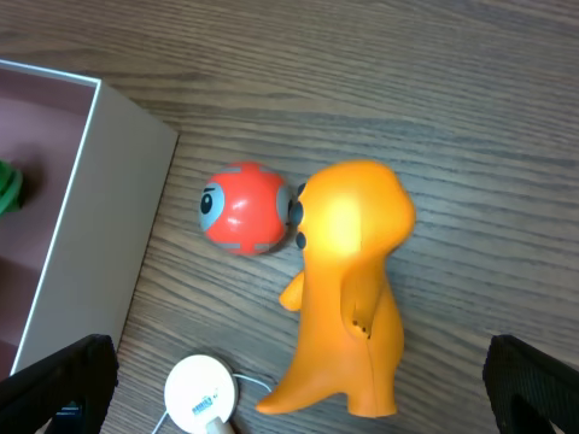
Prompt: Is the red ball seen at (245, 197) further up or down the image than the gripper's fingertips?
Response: The red ball seen at (245, 197) is further up in the image.

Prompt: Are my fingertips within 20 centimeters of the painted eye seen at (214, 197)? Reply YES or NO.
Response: YES.

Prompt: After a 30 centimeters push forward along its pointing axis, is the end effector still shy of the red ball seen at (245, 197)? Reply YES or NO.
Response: NO.

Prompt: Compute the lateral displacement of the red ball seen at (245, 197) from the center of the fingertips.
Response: Estimate: 2.9 centimeters left.

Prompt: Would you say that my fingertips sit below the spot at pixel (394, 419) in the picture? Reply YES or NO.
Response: NO.

